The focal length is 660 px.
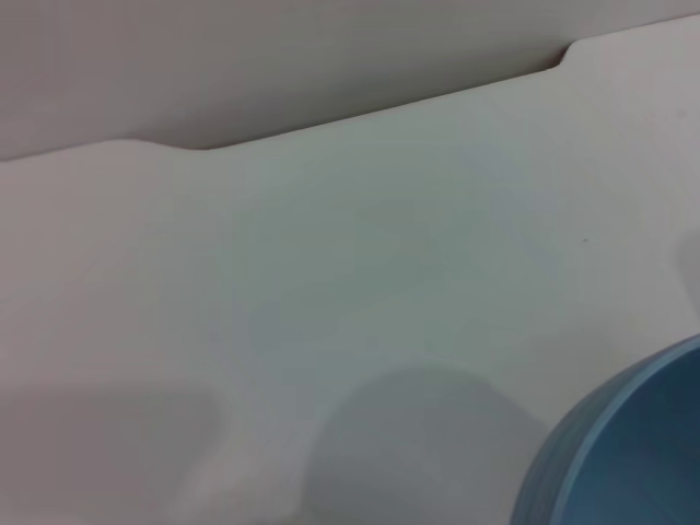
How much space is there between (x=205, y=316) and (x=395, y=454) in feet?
0.399

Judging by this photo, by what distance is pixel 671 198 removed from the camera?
18.42 inches

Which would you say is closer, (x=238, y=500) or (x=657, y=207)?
(x=238, y=500)

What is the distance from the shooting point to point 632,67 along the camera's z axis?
55.5 cm

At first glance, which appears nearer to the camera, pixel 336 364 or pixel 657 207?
pixel 336 364

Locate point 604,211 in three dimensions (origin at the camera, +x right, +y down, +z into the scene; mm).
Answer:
(172, -36, 443)

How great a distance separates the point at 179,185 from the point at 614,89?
0.351 meters

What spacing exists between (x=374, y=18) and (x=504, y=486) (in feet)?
0.971

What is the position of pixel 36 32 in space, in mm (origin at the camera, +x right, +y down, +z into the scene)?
(-156, -119, 343)

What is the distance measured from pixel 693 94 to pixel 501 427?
377 millimetres

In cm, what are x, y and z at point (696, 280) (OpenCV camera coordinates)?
(22.4, 1.0, 42.6)

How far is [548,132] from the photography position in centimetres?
47.8

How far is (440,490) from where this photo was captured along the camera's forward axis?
0.308m

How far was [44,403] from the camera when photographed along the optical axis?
0.320 meters

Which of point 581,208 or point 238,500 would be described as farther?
point 581,208

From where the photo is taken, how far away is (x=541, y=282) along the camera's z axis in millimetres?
393

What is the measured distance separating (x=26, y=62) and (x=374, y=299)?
0.223 m

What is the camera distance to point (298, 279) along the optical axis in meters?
0.358

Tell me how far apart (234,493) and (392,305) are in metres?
0.124

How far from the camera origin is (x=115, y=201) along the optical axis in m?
0.390

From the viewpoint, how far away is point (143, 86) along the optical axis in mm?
401
